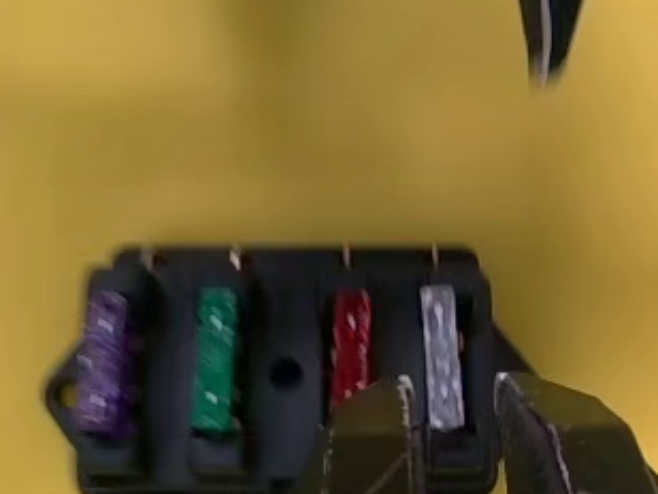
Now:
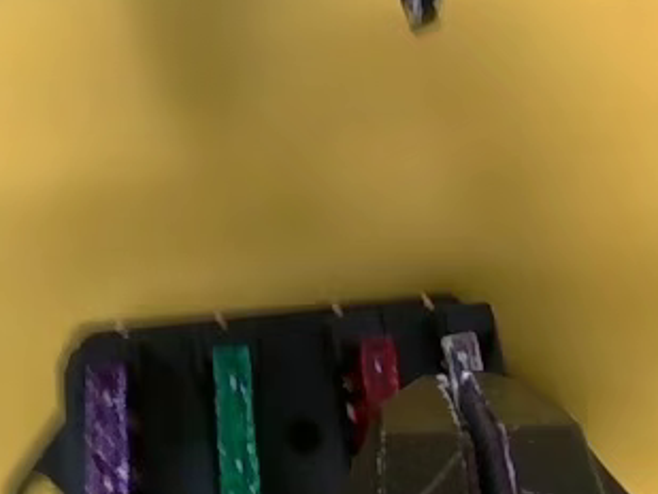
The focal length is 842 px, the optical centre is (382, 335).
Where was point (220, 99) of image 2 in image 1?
[278, 38]
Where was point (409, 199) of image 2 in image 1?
[443, 168]
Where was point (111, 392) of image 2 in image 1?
moved
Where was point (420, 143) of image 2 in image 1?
[461, 117]
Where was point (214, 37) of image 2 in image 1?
out of view
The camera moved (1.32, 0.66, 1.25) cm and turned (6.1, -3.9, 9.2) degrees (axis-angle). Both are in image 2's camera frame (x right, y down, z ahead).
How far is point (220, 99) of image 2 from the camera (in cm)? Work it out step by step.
In image 1: (278, 38)
Lens distortion: small
Without the rotation = (278, 38) rotated by (-6.1, 3.9, -9.2) degrees = (301, 152)
Shift in x = 301 - 220 = 81 px
Pixels from centre = 301 - 382 = -81 px
Depth = (focal length × move right - pixels from centre × move ahead) / shift = (842 × 1.32 - (-81) × 1.25) / 81 = (1111.44 - (-101.25)) / 81 = 1212.69 / 81 = 15.0 cm
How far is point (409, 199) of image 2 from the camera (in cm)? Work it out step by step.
In image 1: (443, 168)
Lens distortion: small
Without the rotation = (443, 168) rotated by (-6.1, 3.9, -9.2) degrees = (479, 246)
Shift in x = 479 - 409 = 70 px
Pixels from centre = 479 - 382 = 97 px
Depth = (focal length × move right - pixels from centre × move ahead) / shift = (842 × 1.32 - 97 × 1.25) / 70 = (1111.44 - 121.25) / 70 = 990.19 / 70 = 14.1 cm
